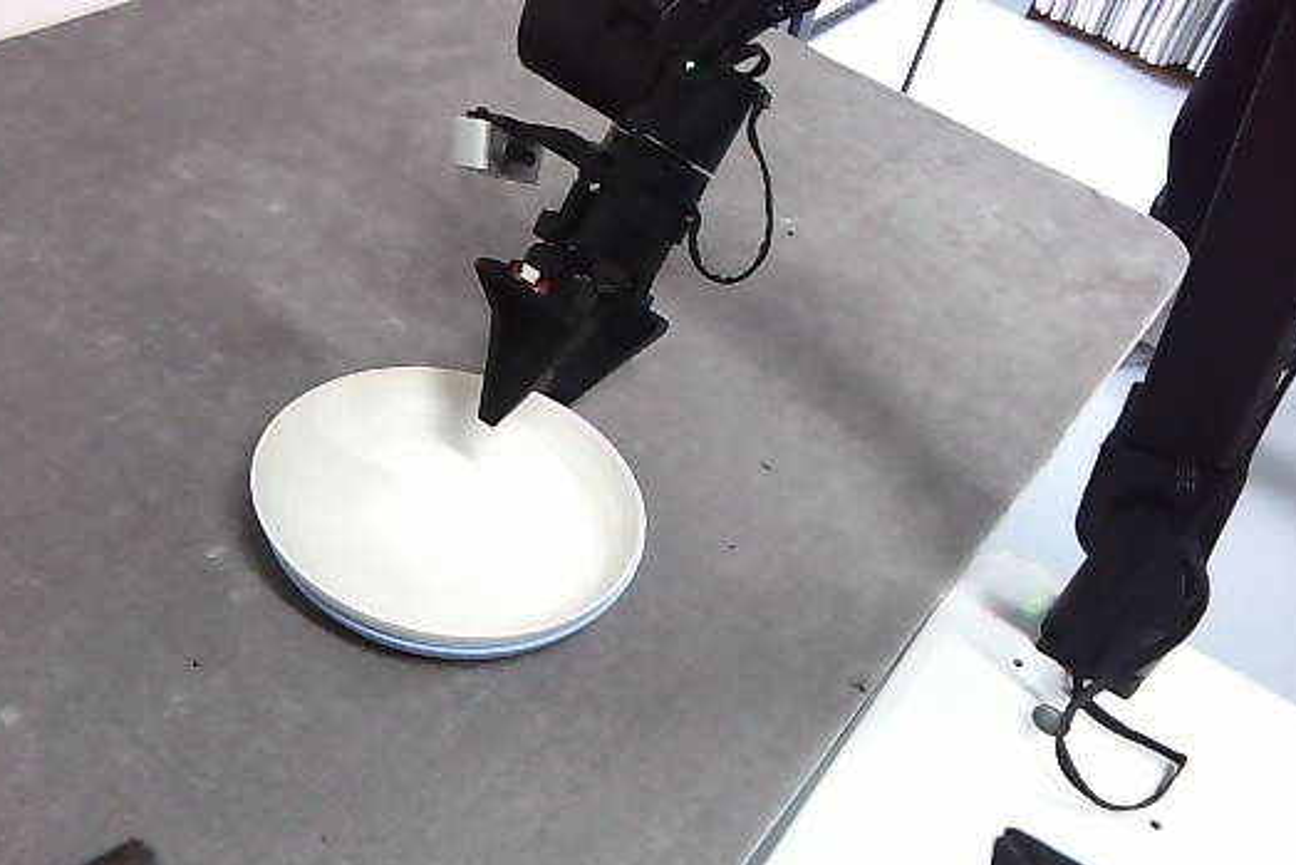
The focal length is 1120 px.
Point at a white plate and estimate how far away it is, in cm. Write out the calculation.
Pixel: (447, 534)
Endpoints: (255, 488), (646, 537)
Size in the image = sqrt((646 - 255)**2 + (537 - 488)**2) = 394 px
True size ~ 20.1 cm
Distance = focal length * true size / size in the image = 1120 * 20.1 / 394 = 57.1 cm
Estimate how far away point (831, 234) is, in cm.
85.6
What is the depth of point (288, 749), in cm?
50.8
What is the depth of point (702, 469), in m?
0.671
